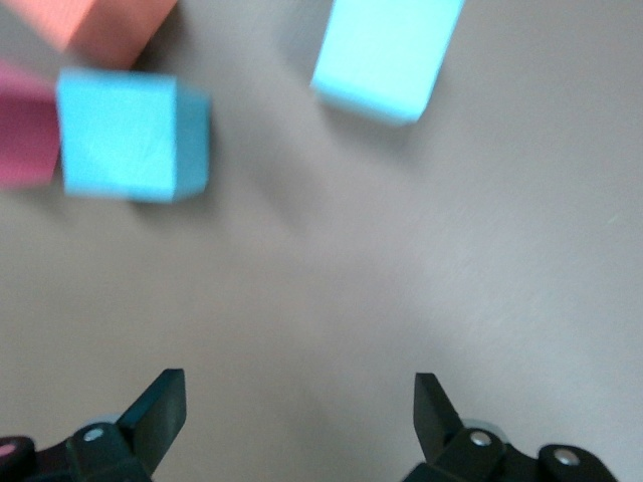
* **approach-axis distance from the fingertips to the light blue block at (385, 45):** 3.9 centimeters
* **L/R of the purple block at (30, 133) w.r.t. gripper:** left
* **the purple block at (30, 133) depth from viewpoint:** 23.3 centimeters
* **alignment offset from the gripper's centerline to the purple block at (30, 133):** left by 16.8 centimeters and up by 12.4 centimeters
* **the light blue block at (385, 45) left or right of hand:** right
